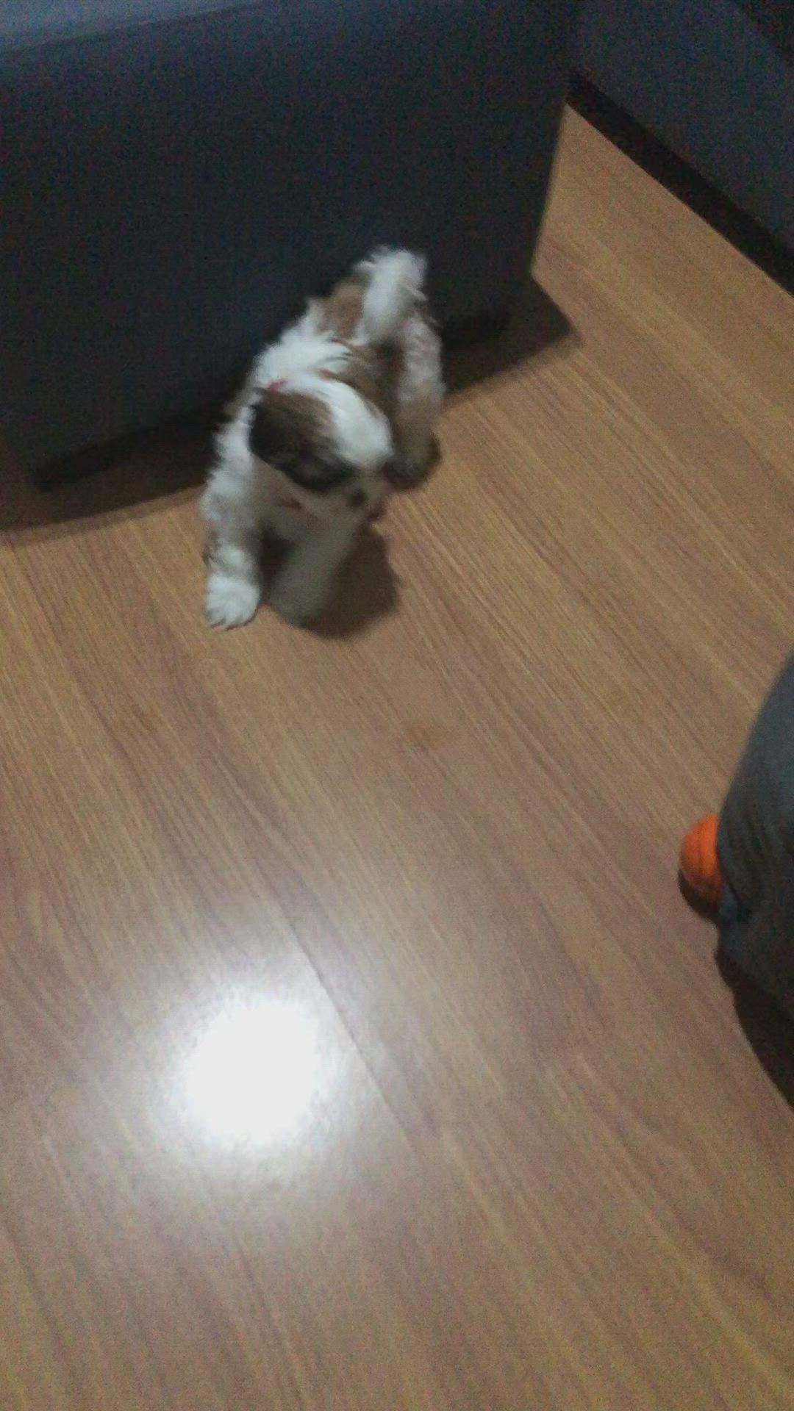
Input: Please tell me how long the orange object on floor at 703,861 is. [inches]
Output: 2.3 in.
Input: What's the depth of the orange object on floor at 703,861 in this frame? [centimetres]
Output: 95.0 cm.
